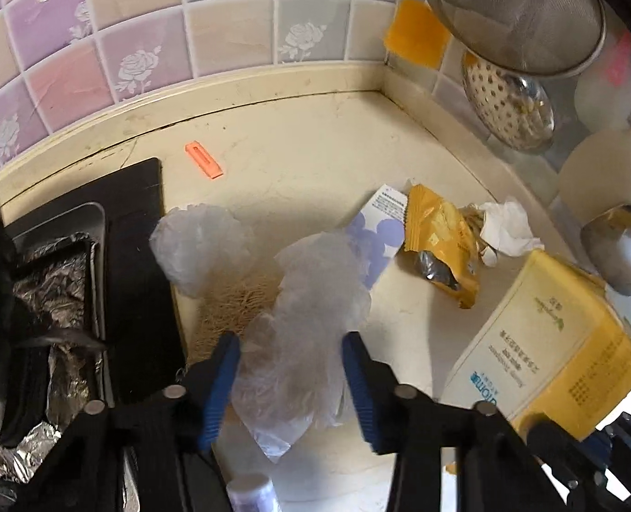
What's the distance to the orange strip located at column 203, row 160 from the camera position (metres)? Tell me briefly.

It's roughly 0.257 m from the lens.

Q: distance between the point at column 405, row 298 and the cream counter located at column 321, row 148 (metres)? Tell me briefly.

I'd say 0.178 m.

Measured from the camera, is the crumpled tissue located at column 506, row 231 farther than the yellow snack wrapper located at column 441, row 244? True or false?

True

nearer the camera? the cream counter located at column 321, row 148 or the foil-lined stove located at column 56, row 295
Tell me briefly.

The closer one is the foil-lined stove.

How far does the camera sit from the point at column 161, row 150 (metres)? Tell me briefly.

Depth: 0.262 m.

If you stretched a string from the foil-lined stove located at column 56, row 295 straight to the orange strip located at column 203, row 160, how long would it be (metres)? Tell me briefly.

Close to 0.190 m.

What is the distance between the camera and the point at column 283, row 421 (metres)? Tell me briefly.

Maybe 0.115 m.

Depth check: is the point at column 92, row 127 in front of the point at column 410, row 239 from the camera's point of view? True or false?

False

